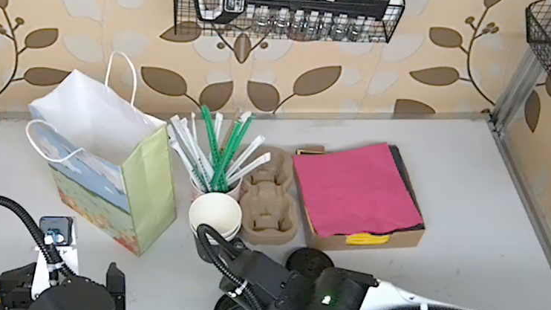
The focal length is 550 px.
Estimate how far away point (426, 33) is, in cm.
109.7
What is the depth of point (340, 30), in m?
0.89
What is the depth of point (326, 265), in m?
0.97
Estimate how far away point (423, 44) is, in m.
1.11
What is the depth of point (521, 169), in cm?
118.8
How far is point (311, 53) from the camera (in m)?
1.14
